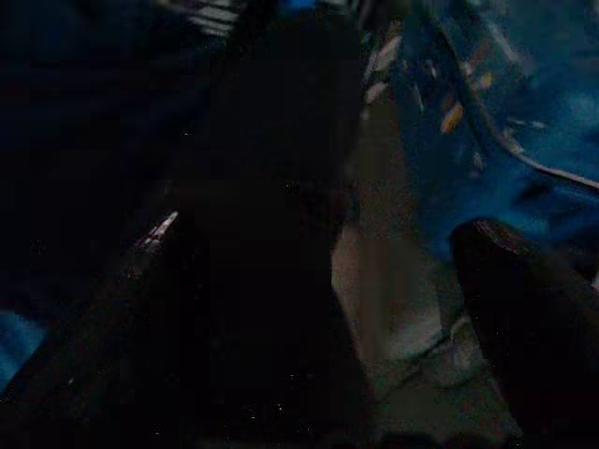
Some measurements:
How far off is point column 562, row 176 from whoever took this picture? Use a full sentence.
Point column 562, row 176 lies at roughly 35.4 cm from the camera.
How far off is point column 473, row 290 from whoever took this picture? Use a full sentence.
Point column 473, row 290 lies at roughly 9.1 cm from the camera.
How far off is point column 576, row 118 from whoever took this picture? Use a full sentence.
Point column 576, row 118 lies at roughly 31.6 cm from the camera.
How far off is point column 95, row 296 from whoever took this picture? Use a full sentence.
Point column 95, row 296 lies at roughly 6.4 cm from the camera.
